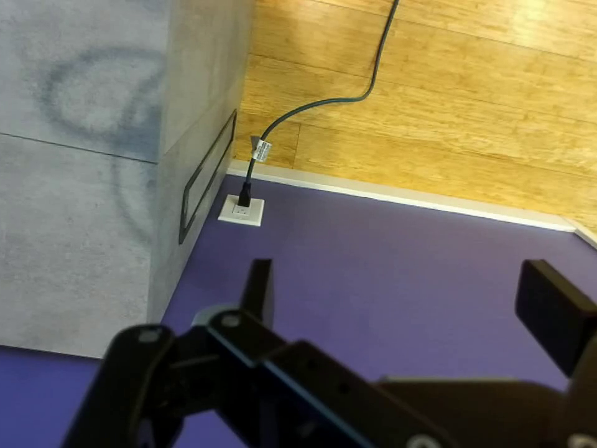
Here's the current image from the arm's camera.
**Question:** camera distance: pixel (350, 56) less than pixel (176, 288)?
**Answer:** no

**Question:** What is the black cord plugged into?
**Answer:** A white outlet plate

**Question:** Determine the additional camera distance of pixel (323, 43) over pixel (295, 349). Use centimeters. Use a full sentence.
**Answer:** In this image, pixel (323, 43) is behind pixel (295, 349) by roughly 94.5cm.

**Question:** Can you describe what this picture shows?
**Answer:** A black gripper is in front of a purple surface with a white outlet and a plugged-in black cord, beside a grey panelled structure and a yellowish wood-plank surface.

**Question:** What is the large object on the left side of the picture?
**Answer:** It is a grey, concrete-looking boxy structure with a dark rectangular outline on its side.

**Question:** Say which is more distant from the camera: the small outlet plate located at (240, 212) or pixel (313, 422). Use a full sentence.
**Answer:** Out of the small outlet plate located at (240, 212) and pixel (313, 422), the one further from the camera is the small outlet plate located at (240, 212).

